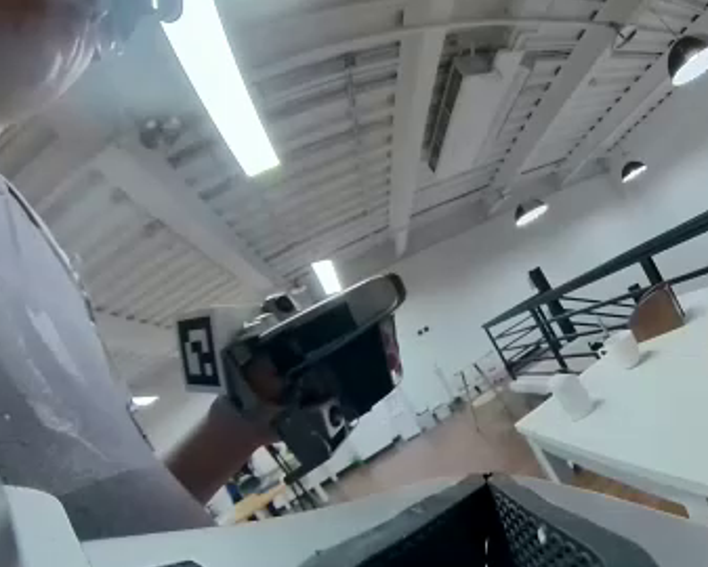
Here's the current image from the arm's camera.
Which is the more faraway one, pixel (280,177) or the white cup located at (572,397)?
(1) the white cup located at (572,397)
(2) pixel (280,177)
(2)
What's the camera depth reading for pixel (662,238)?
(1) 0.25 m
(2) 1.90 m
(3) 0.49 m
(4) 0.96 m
(4)
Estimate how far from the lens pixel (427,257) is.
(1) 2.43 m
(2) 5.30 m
(2)
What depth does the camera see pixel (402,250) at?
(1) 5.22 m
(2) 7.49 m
(1)
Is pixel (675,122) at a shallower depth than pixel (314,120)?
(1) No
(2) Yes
(1)
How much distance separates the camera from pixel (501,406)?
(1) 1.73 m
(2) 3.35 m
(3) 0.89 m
(2)
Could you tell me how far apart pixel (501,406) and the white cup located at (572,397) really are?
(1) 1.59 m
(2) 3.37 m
(2)
